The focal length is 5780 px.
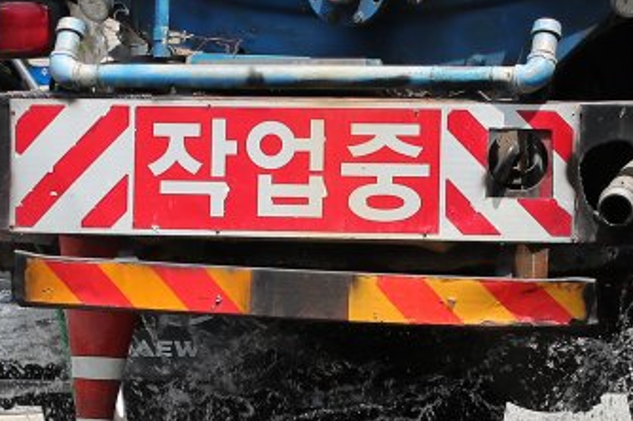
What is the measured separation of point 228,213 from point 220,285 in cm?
19

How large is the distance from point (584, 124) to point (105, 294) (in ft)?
4.60

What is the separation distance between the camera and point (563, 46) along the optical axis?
15758mm

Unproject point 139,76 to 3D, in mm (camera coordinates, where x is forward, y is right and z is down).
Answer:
(15645, -479, -361)

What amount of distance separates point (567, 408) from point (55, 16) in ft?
6.36

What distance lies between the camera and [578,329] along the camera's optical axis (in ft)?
49.8

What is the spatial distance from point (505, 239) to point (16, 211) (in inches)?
58.7

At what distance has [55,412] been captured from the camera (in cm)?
2220

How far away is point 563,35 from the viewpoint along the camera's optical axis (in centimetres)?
1576

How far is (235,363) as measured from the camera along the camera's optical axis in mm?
17046

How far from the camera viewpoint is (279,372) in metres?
17.3

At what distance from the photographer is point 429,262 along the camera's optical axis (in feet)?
51.3

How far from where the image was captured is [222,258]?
15.9m

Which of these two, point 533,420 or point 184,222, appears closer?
point 184,222

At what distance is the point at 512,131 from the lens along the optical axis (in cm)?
1501

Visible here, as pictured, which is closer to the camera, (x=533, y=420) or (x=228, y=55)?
(x=228, y=55)

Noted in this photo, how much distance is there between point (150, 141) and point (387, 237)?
74 centimetres

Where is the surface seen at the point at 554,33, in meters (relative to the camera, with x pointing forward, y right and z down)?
(15.58, 0.64, -0.48)

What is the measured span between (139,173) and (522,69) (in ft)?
3.53

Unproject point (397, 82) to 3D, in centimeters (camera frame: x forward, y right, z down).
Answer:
(1532, 21, -34)
